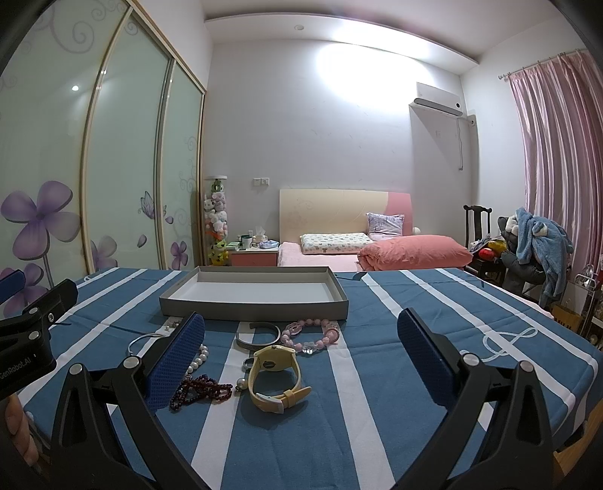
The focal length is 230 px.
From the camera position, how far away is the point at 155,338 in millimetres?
280

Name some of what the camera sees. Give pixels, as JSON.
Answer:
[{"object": "worktop", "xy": [415, 377]}]

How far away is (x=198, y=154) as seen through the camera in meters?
2.223

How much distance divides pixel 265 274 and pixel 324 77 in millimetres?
2629

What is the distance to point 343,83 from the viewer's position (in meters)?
2.214

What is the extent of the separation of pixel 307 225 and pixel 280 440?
7.495 ft

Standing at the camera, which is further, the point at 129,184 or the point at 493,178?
the point at 493,178

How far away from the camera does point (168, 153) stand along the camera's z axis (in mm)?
1582

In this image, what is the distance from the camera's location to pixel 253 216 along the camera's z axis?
7.958ft

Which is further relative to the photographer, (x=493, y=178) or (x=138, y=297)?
(x=493, y=178)

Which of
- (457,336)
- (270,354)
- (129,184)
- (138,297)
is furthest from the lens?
(129,184)

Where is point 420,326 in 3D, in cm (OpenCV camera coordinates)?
(5.0, 3.4, 8.4)

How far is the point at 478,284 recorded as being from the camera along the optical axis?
0.479 metres

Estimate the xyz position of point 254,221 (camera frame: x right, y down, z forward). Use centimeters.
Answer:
(-49.5, -24.6, 243.4)

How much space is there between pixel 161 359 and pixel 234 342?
0.256 metres

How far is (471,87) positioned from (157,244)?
13.809ft

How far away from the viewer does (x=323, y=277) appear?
1.802 feet

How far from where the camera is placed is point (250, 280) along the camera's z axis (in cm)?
54.1
